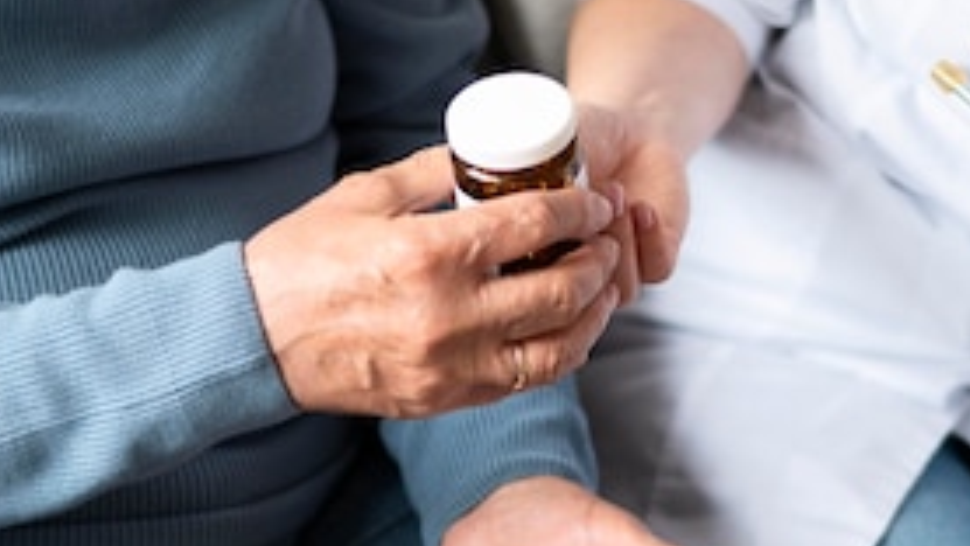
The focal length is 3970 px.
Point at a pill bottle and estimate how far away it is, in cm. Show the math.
Location: (513, 138)
Opposite edges: (453, 152), (572, 120)
Size in pixels = √((572 − 453)² + (152 − 120)²) = 123 px
Physical size ≈ 4.6 cm
Depth = focal length × physical size / size in pixels = 3970 × 4.6 / 123 = 148.5 cm
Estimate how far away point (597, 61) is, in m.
1.76
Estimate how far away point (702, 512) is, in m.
1.76
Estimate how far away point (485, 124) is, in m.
1.48
